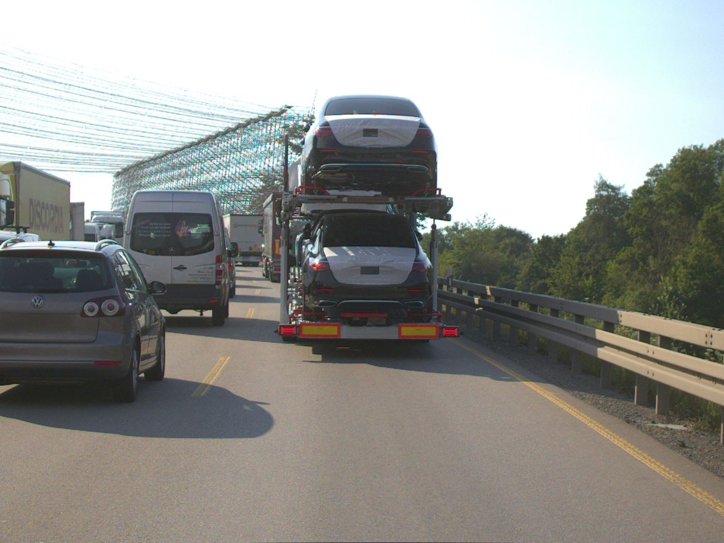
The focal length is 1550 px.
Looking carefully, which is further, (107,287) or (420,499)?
(107,287)

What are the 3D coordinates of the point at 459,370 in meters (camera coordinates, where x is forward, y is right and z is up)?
(20.19, 1.26, -1.28)

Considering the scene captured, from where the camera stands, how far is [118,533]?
27.2ft

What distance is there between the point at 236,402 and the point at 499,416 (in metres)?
2.68

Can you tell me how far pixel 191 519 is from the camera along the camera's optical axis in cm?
876

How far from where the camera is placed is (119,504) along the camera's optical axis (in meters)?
9.30

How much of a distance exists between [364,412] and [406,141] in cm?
709

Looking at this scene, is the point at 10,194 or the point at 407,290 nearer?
the point at 407,290

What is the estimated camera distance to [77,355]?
14.4m

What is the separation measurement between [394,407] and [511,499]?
551cm

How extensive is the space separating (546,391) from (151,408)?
4573mm

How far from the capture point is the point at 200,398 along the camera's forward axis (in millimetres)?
15788

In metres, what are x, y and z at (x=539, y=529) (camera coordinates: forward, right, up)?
(8.69, 1.00, -1.44)

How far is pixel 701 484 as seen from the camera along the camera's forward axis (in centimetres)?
1029

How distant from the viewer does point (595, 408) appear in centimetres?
1524

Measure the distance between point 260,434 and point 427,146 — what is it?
865 centimetres

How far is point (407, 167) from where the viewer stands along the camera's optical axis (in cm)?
2117

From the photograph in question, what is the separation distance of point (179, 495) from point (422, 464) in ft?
7.19

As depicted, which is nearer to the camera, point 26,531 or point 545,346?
point 26,531

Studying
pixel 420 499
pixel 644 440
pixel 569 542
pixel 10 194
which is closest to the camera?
pixel 569 542

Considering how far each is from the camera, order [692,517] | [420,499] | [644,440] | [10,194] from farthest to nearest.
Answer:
[10,194] → [644,440] → [420,499] → [692,517]

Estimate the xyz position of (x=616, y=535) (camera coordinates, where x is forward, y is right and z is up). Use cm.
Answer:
(844, 139, -142)

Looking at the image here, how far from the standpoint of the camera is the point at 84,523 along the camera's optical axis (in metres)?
8.59
